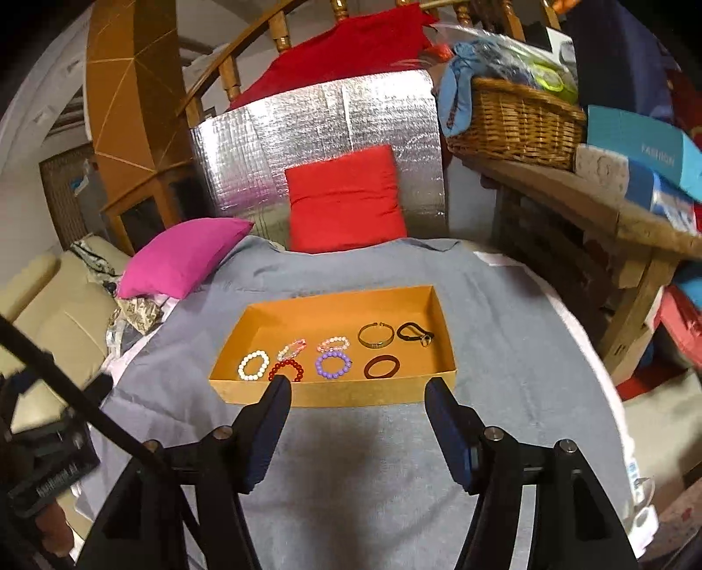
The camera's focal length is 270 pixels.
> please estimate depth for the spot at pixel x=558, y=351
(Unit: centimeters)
~36 cm.
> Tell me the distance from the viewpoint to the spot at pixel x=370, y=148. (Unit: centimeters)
~88 cm.
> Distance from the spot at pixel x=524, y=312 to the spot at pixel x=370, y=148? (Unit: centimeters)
~79 cm.
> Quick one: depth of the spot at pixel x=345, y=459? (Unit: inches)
~12 in.
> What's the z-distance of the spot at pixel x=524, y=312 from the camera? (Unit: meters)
~0.45 m.
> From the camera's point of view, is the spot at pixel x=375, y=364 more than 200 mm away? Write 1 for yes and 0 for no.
1
